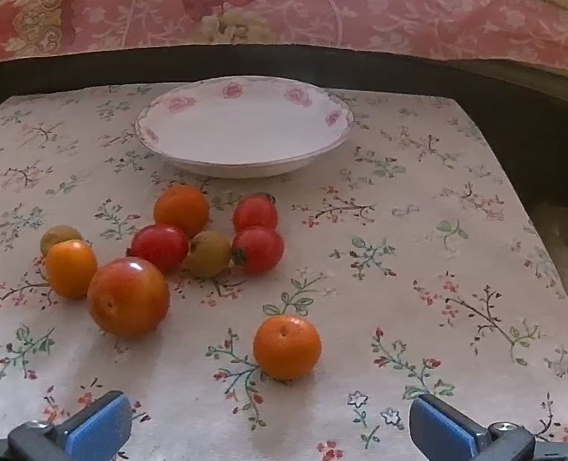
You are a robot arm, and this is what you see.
The actual distance between the spot at (129,360) and the spot at (503,52) is close to 48.4 centimeters.
In this photo, of the spot at (244,41) and the spot at (494,266), the more distant one is the spot at (244,41).
The distance from the camera to the spot at (449,253) comes out to 28.1 centimeters.
Relative to the spot at (240,196), the spot at (503,52) is further back by 10.8 centimeters.
In this image, the depth of the spot at (129,360) is roughly 20.9 centimeters.
The z-distance from the camera to the spot at (105,37) is 46.6 centimeters.
As the crow flies, the spot at (449,253) to the spot at (244,41) is 32.6 centimeters.
The spot at (240,196) lies at a distance from the spot at (494,266) of about 18.7 centimeters.
